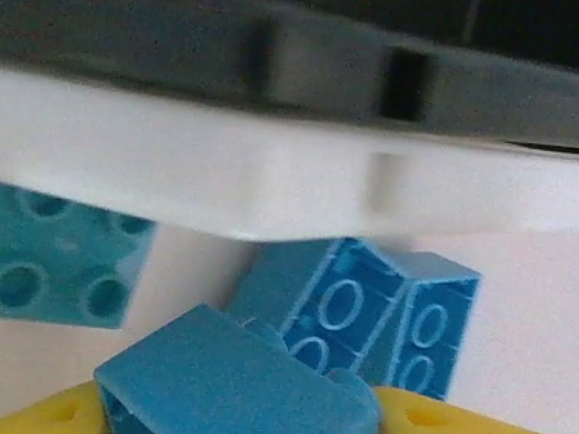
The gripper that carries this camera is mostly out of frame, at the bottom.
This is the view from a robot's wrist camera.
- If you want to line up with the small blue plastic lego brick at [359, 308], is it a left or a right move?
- Pretty sure it's right.
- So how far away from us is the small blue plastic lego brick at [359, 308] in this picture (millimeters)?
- 148mm.
